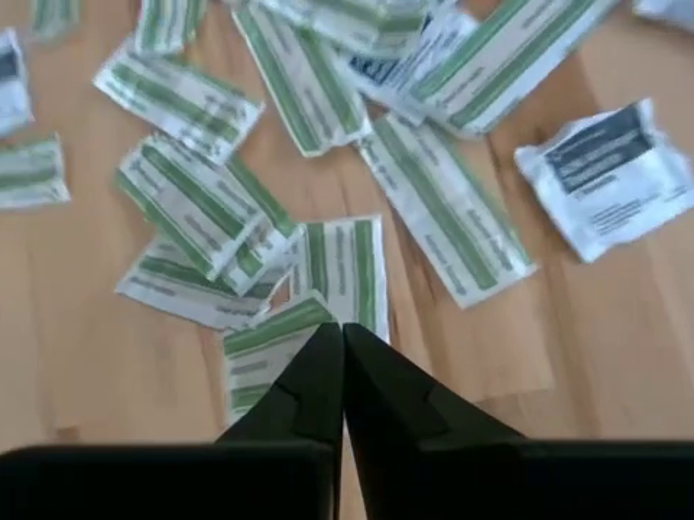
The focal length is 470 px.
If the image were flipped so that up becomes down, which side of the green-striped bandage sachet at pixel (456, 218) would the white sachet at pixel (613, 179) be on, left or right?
right
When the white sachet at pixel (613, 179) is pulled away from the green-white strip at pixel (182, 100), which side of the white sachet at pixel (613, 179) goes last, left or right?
left
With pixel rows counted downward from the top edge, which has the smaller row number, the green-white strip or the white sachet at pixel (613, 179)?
the green-white strip
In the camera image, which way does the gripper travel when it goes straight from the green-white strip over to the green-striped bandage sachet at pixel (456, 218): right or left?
right
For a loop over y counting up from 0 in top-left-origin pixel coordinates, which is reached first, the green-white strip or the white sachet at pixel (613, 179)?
the green-white strip
